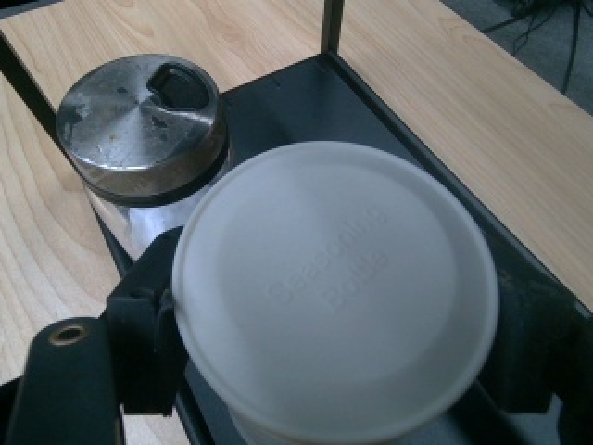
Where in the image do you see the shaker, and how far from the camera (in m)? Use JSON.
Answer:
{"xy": [136, 119], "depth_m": 0.127}

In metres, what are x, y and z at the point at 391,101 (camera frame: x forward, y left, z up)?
(0.305, -0.071, 0.091)

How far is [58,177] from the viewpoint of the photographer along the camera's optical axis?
258 millimetres

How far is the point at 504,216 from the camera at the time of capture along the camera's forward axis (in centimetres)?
25.6

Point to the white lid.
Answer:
(330, 286)

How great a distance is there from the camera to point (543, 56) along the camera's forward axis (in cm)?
140.6

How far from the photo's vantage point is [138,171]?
120 mm

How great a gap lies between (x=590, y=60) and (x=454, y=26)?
1.406 meters

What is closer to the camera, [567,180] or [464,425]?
[464,425]

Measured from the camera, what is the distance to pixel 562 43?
1446mm

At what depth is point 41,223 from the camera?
240mm

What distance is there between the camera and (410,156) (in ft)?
0.863

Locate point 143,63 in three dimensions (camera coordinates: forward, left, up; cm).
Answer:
(14.0, 5.4, 5.6)

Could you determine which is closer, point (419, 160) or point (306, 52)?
point (419, 160)

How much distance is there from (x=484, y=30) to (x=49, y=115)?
163.0 cm

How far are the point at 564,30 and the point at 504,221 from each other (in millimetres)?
1635

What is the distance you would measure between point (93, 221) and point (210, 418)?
13.8cm

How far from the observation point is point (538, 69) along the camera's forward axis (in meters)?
1.373
